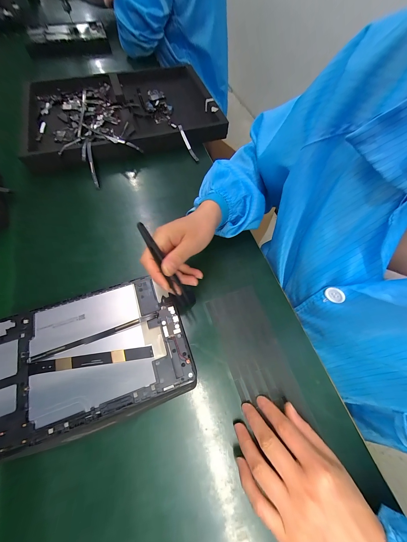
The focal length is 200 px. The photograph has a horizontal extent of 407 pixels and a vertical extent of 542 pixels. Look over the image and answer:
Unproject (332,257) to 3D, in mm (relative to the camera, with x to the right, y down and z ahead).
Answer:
(144, -15, 221)

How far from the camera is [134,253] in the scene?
0.34 m

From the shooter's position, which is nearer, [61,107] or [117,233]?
[117,233]

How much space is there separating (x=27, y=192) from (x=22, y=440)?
405mm

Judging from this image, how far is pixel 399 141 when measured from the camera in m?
0.16

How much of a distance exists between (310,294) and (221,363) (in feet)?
0.49

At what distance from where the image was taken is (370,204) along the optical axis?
0.626 ft

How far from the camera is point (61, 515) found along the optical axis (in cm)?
20.4

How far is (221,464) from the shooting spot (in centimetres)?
22.5

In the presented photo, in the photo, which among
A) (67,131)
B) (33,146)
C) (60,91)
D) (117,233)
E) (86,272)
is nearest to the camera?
(86,272)

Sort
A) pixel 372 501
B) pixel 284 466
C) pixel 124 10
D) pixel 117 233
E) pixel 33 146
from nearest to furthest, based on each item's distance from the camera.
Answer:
pixel 284 466, pixel 372 501, pixel 117 233, pixel 33 146, pixel 124 10

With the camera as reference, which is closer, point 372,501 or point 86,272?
point 372,501

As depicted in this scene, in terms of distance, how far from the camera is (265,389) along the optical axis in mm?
258

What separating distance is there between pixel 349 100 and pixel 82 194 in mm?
429

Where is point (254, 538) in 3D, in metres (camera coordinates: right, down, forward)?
(0.051, 0.272, 0.201)

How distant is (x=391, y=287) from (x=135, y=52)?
962mm

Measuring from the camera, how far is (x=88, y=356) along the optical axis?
0.24m

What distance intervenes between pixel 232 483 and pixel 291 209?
1.070 ft

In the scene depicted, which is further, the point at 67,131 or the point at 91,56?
the point at 91,56

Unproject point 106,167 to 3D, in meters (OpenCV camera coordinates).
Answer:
(-0.205, -0.218, 0.419)

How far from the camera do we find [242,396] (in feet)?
0.83

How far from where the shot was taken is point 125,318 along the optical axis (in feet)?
0.86

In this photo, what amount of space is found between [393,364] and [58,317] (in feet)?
1.25
